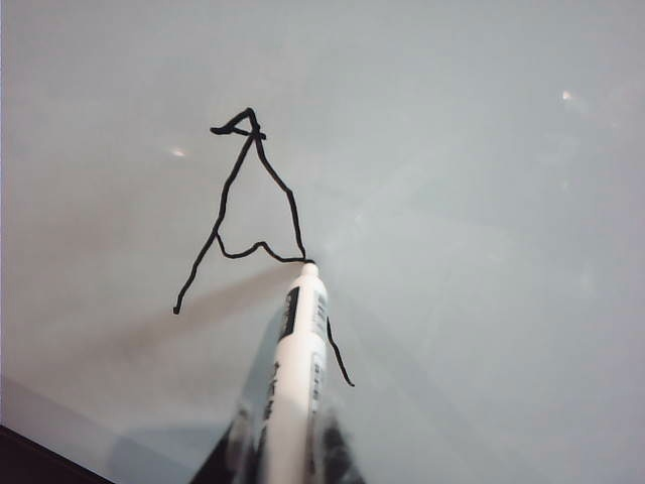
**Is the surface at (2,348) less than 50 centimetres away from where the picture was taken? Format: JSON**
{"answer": true}

